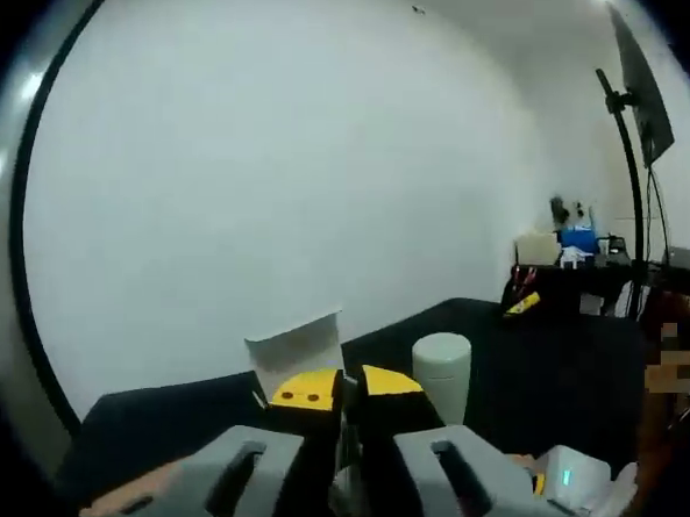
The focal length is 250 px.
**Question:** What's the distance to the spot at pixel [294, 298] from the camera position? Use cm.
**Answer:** 58.7 cm

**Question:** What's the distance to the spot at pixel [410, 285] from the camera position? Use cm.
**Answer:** 74.7 cm

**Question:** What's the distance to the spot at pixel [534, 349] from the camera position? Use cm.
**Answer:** 37.7 cm

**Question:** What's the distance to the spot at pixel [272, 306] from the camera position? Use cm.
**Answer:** 56.2 cm

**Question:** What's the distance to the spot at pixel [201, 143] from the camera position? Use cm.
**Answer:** 47.1 cm

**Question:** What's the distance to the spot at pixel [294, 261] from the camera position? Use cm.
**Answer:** 58.6 cm

